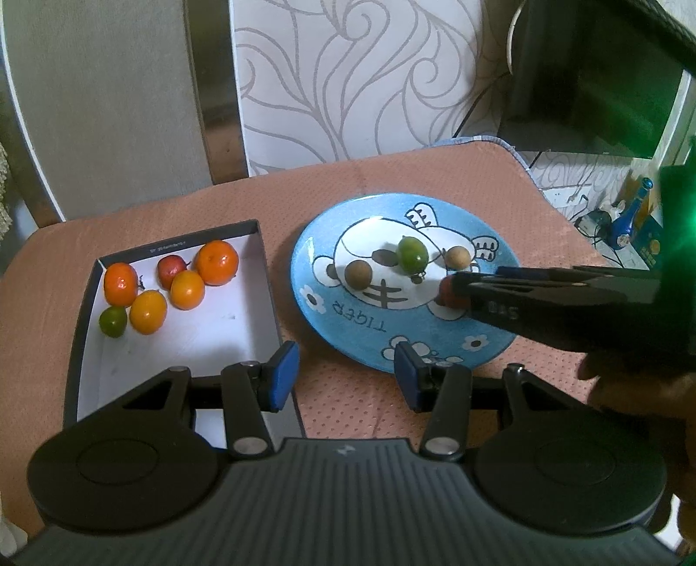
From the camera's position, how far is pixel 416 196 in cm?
33.4

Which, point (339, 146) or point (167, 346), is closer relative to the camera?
point (167, 346)

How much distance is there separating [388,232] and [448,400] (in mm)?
264

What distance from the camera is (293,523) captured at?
0.041 m

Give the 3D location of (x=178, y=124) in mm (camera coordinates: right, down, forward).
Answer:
(-233, -205, 370)

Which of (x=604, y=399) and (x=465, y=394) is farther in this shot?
(x=604, y=399)

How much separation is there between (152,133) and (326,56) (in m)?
0.281

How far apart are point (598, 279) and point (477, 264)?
0.535ft

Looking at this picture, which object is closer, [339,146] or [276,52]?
[276,52]

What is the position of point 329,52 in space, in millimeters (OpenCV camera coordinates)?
(-27, -338, 413)

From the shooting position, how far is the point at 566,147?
1.962 feet

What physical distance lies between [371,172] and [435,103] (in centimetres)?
24.6

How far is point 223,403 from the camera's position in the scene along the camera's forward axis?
0.077 m

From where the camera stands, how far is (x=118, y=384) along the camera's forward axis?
0.209 metres

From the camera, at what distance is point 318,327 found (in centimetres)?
22.3

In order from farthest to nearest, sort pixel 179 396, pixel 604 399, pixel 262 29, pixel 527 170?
pixel 527 170
pixel 262 29
pixel 604 399
pixel 179 396

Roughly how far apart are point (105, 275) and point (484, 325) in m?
0.341

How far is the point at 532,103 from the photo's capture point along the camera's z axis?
484mm

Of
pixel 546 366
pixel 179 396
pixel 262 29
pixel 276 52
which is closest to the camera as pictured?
pixel 179 396

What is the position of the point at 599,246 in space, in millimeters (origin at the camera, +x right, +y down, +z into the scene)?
(916, -98, 920)

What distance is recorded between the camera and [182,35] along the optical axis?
0.282 m

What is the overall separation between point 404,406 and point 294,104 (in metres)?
0.457

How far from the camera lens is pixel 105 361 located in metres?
0.220
